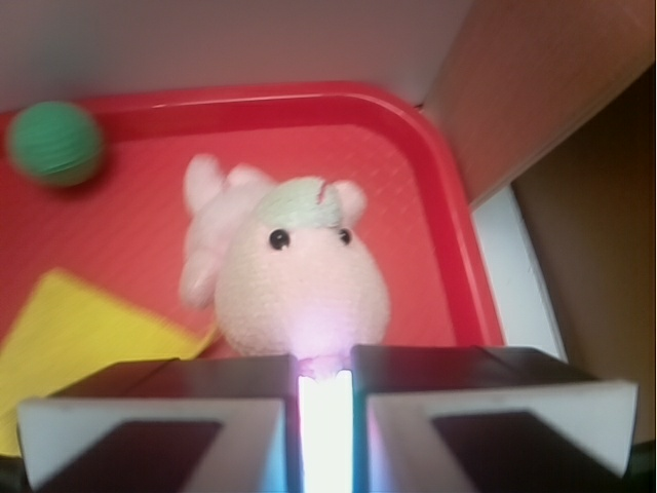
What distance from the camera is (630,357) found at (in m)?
0.138

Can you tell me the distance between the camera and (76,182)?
158 millimetres

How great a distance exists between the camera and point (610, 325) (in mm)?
148

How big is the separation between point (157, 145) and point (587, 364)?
25.4cm

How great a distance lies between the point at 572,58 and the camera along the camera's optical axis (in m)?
0.102

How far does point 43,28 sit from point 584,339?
11.67 inches

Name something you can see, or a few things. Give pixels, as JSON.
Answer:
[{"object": "bunny", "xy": [293, 272]}]

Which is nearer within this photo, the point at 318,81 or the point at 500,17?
the point at 500,17

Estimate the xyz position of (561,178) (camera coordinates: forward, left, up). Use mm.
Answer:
(166, -128, 38)

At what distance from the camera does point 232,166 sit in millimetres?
182

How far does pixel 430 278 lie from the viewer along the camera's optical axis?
0.174 m

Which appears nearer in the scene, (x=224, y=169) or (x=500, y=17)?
(x=500, y=17)

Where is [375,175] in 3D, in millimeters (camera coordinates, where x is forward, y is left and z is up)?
(189, -35, 43)

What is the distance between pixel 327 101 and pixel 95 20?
0.115m

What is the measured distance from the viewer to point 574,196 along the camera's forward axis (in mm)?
160

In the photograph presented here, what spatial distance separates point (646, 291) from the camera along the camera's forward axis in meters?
0.128

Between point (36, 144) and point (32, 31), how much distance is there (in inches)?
1.99
